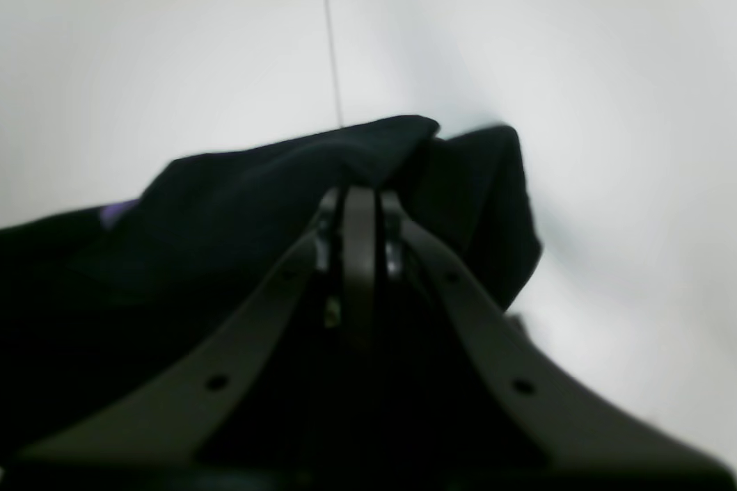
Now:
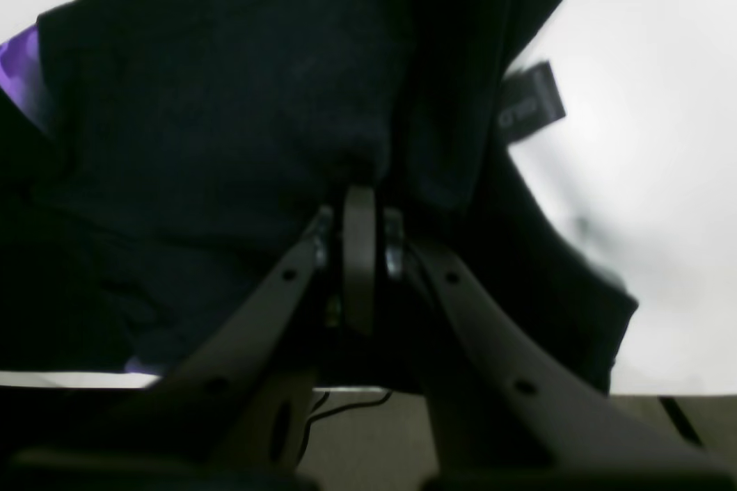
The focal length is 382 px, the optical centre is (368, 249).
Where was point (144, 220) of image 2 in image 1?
hidden
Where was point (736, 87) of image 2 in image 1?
[626, 341]
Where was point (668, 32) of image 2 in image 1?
[580, 302]
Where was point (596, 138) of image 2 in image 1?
hidden
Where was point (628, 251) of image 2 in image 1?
hidden
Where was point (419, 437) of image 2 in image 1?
out of view
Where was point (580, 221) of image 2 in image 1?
hidden
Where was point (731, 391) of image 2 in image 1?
out of view
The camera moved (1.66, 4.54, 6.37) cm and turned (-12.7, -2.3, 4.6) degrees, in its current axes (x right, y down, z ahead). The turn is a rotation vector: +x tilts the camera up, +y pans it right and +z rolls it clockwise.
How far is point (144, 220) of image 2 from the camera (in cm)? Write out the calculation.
In image 1: hidden, so can't triangulate
Estimated depth: about 15.9 cm
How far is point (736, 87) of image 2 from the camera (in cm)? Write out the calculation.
In image 1: (626, 341)
Lens distortion: small
Corrected for the turn = (626, 341) rotated by (12.7, 2.3, -4.6) degrees = (646, 235)
Disparity in y = 235 - 87 = 148 px
Pixels from centre = 235 - 249 = -14 px
Depth = (focal length * move down - pixels from centre * move ahead) / disparity = (382 * 4.54 - (-14) * 6.37) / 148 = (1734.28 - (-89.18)) / 148 = 1823.46 / 148 = 12.3 cm
